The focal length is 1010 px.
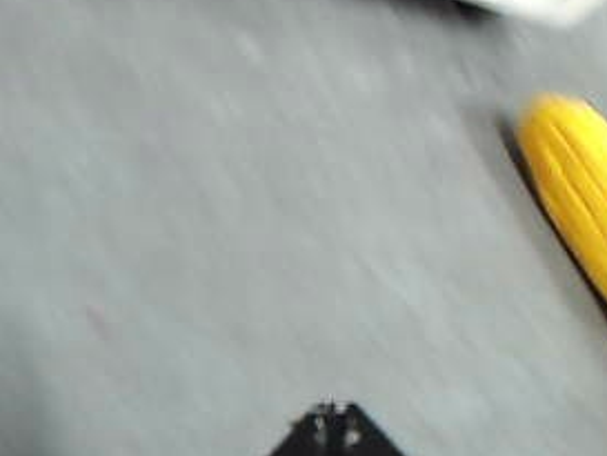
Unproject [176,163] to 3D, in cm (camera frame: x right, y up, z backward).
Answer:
(-3.3, 1.7, -26.1)

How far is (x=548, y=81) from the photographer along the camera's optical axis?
46.7cm

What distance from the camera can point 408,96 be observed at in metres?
0.37

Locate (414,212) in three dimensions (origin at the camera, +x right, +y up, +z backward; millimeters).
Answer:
(36, 5, -325)

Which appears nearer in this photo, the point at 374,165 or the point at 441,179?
the point at 374,165

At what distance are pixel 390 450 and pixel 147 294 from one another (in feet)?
0.41

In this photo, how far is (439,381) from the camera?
286mm

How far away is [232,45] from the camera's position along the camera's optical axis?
30.7cm

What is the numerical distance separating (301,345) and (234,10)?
11.9cm

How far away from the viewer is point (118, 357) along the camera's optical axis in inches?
8.49

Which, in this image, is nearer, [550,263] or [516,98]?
[550,263]

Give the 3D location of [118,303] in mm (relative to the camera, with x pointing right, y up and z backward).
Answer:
(-41, -17, -224)

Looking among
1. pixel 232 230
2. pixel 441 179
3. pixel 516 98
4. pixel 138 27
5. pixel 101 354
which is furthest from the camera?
pixel 516 98

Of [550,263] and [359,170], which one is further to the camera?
[550,263]

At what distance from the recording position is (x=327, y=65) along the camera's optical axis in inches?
13.35

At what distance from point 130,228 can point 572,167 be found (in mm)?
203

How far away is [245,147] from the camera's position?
0.931 ft

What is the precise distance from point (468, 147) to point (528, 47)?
0.12 meters

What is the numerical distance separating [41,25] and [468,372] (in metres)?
0.15

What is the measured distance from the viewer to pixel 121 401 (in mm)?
210

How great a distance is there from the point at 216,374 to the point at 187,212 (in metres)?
0.04

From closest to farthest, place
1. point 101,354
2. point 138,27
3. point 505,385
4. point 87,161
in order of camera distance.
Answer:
point 101,354 < point 87,161 < point 138,27 < point 505,385

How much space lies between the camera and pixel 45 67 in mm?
248
